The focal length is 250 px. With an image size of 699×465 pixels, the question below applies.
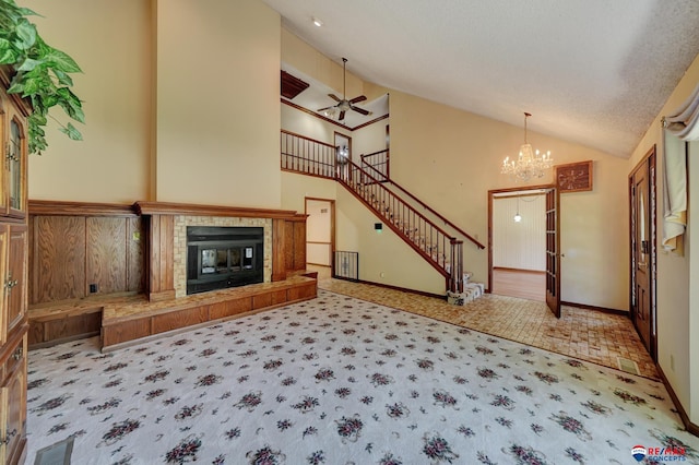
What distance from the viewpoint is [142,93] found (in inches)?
166

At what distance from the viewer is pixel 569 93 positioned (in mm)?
2609

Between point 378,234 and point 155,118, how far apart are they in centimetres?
478

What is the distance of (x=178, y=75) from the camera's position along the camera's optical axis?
161 inches

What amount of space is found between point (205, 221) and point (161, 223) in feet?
2.06

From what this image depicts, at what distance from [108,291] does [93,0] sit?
4456mm

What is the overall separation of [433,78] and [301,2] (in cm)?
262

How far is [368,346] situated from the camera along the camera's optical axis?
10.2 feet

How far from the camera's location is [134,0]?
13.6 feet

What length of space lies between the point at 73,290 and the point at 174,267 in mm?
1278

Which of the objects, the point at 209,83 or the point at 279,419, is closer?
the point at 279,419

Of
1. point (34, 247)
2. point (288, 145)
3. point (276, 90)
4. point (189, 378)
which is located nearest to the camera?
point (189, 378)

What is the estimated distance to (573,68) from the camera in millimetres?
2166

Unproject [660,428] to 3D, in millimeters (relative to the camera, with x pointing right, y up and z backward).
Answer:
(2236, -1410, -1822)

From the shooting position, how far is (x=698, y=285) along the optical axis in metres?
1.79

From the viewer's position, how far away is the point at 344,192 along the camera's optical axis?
723cm

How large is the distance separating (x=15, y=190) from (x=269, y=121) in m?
4.18

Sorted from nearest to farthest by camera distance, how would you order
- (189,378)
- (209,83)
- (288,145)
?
1. (189,378)
2. (209,83)
3. (288,145)

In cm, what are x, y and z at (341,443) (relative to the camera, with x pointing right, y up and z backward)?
(-5, -142, -170)

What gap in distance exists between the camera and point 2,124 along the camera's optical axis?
121 cm

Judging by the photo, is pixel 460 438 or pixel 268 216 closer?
pixel 460 438

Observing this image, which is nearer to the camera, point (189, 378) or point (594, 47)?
point (594, 47)

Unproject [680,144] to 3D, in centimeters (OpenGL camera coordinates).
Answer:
(247, 66, -189)
